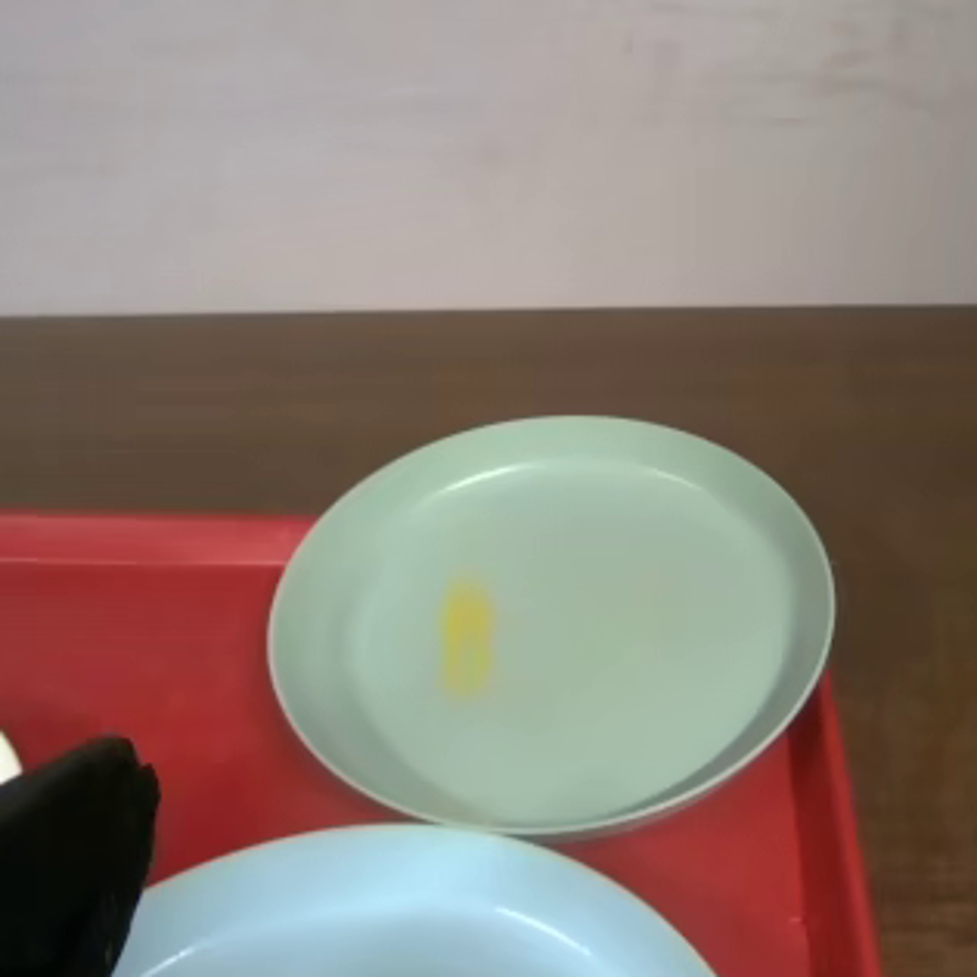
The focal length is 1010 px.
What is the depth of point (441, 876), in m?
0.252
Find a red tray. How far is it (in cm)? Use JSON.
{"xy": [79, 618], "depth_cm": 37.3}
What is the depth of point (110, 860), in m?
0.089
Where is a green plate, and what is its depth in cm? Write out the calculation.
Location: (553, 624)
Endpoints: (271, 626), (829, 626)
Size in pixels = 829 - 271 = 558 px
Actual size ≈ 18.3 cm
Distance from the camera = focal length × actual size / size in pixels = 1010 × 18.3 / 558 = 33.1 cm
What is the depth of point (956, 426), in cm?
48.8
